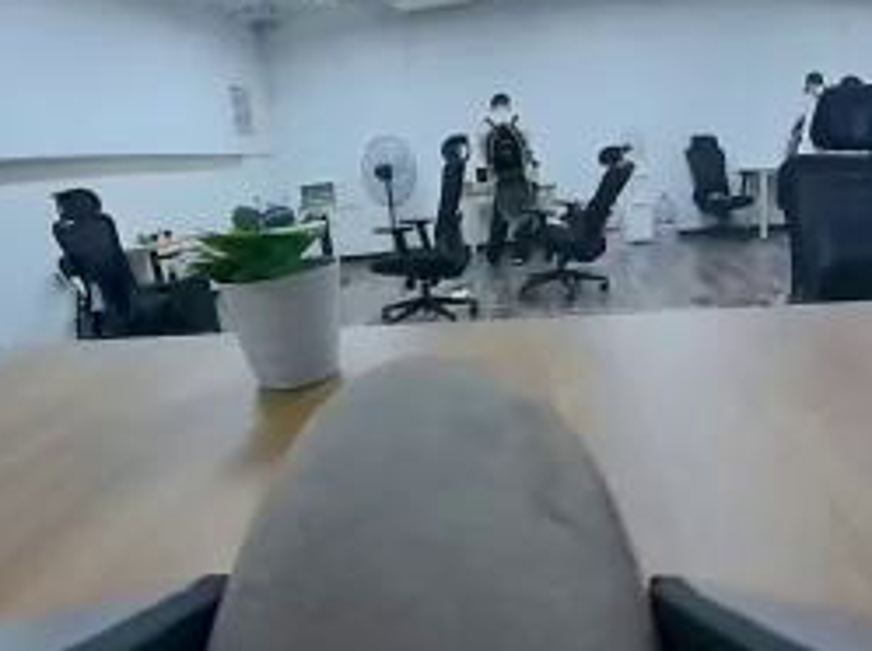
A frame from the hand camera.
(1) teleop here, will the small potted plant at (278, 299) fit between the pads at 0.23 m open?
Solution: yes
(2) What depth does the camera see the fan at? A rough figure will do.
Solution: Depth: 5.4 m.
